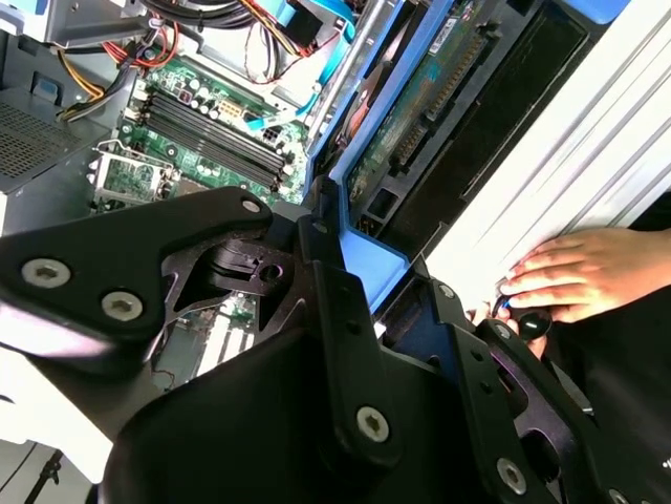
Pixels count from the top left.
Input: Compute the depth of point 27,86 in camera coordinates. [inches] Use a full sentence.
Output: Measured from the camera, point 27,86 is 14.6 in away.
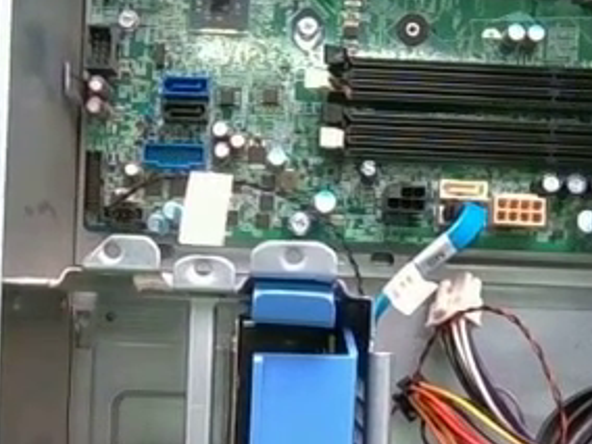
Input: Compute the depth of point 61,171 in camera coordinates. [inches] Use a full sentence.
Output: Measured from the camera, point 61,171 is 11.4 in away.
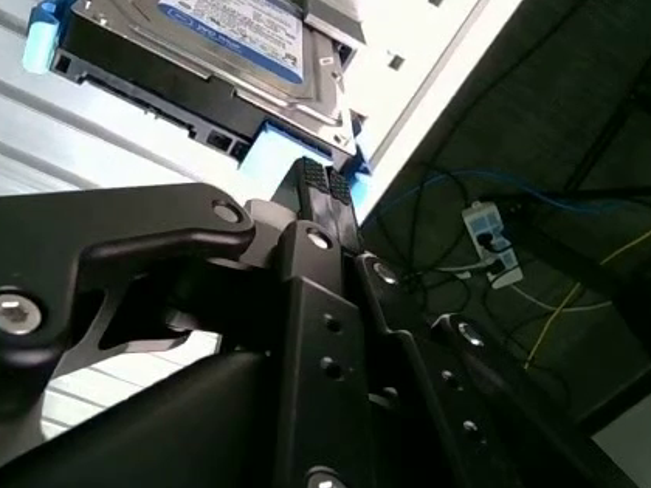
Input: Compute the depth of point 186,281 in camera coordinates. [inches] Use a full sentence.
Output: Measured from the camera, point 186,281 is 4.2 in away.
